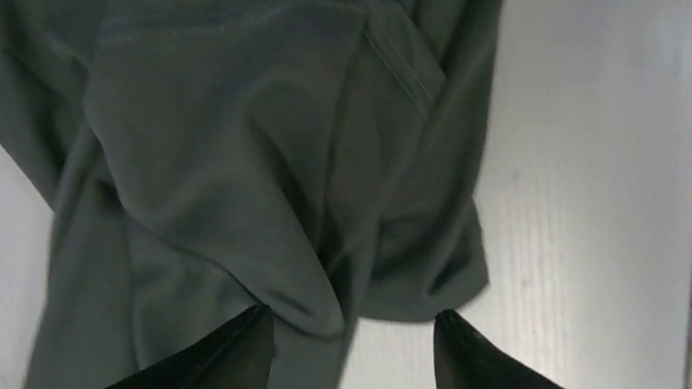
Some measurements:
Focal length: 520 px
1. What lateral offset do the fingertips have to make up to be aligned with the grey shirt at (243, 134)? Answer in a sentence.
For the fingers to line up with the grey shirt at (243, 134), the hand should shift 37 mm to the left.
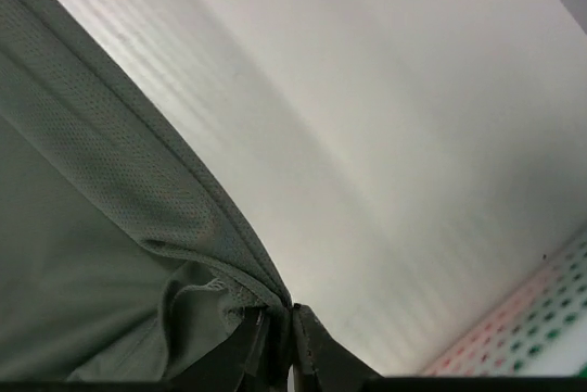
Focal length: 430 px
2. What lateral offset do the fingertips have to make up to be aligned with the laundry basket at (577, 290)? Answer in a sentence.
For the fingers to line up with the laundry basket at (577, 290), the hand should shift 123 mm to the right.
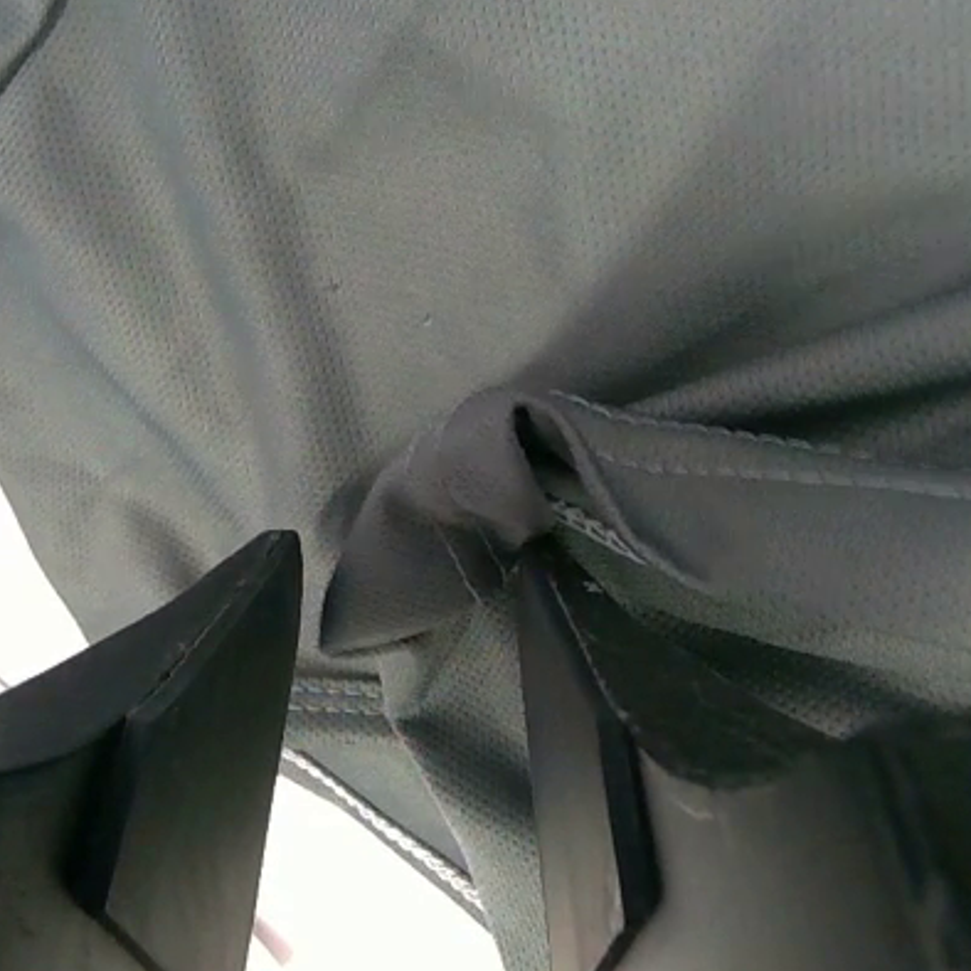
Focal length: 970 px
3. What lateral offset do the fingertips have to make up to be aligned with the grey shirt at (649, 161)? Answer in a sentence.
For the fingers to line up with the grey shirt at (649, 161), the hand should shift 31 mm to the right.
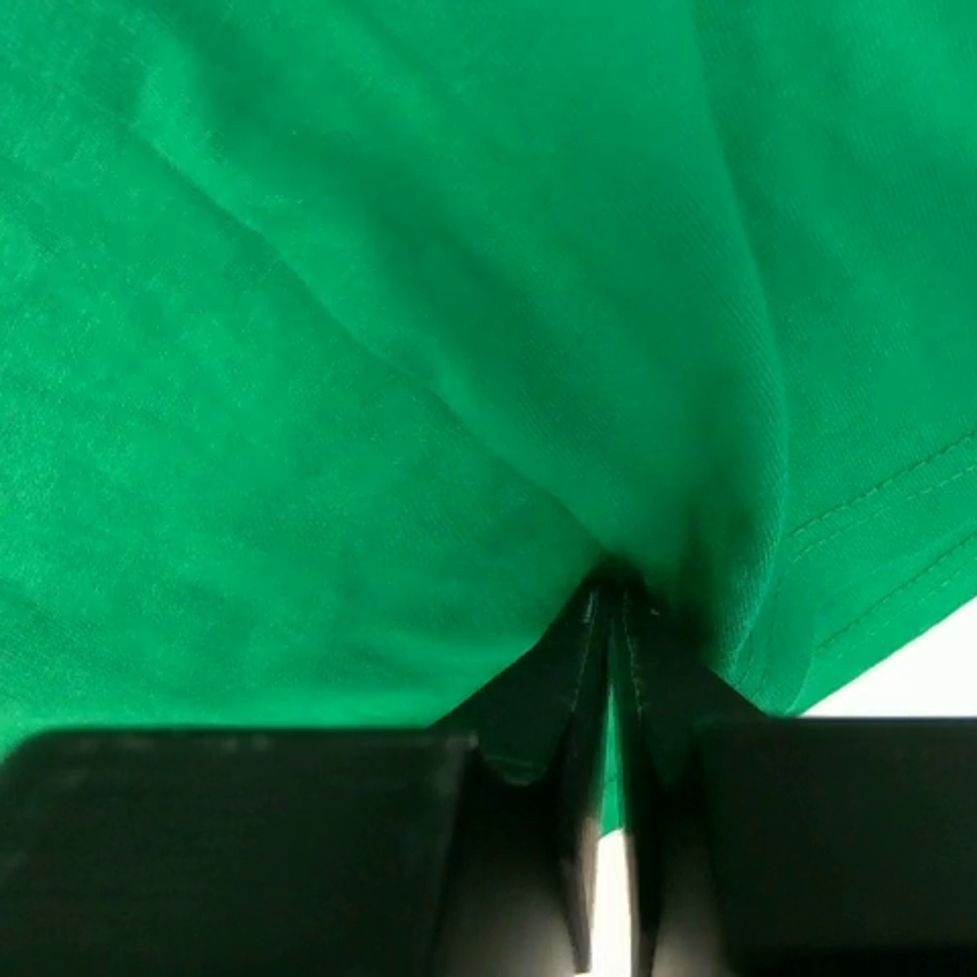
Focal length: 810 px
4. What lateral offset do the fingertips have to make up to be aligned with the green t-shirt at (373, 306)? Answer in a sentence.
For the fingers to line up with the green t-shirt at (373, 306), the hand should shift 31 mm to the left.
